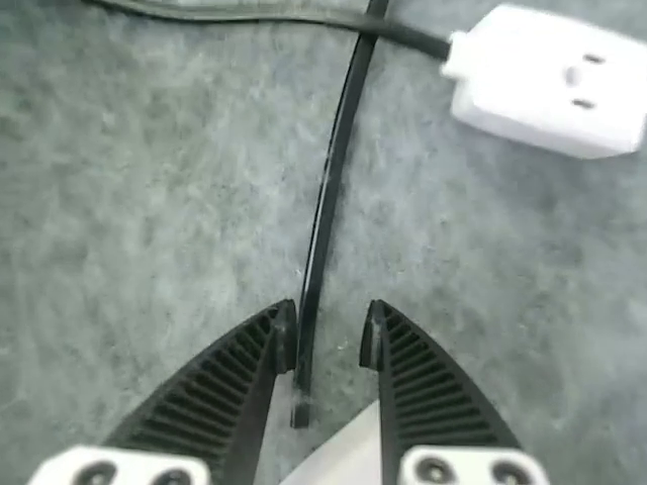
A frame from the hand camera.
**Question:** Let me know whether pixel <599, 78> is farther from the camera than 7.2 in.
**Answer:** no

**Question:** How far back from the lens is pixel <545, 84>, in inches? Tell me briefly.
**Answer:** Approximately 4.6 in.

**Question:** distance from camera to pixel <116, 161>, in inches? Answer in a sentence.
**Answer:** Its depth is about 5.0 in.

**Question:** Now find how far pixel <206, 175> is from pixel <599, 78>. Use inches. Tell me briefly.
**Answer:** Roughly 4.2 in.

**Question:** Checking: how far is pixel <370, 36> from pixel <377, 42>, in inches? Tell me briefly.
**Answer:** Around 0.1 in, point to point.

